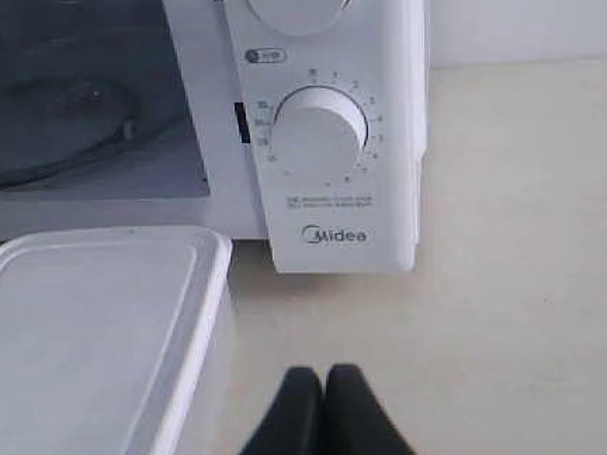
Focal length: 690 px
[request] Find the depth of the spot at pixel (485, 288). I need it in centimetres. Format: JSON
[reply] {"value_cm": 38.7}
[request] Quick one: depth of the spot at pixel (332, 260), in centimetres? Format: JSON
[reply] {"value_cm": 38.7}
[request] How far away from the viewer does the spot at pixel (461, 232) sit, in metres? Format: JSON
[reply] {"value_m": 0.432}
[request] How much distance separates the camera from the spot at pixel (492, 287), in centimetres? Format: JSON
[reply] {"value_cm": 38.7}
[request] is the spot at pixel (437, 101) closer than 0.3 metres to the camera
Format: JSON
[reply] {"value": false}
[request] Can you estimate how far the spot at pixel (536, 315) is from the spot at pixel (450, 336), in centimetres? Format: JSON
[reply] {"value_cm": 4.7}
